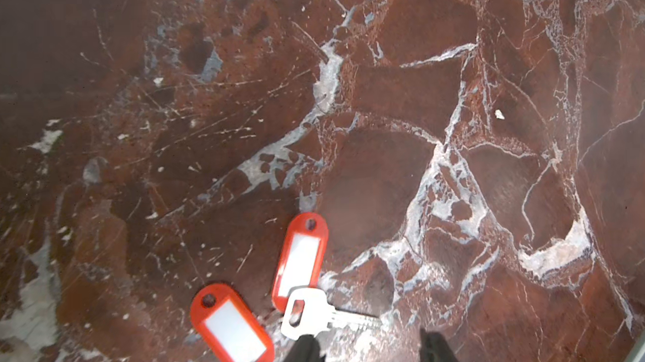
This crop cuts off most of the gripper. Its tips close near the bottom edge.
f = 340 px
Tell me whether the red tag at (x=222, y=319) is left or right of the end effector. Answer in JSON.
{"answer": "left"}
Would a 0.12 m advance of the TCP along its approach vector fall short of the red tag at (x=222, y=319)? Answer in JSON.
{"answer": false}
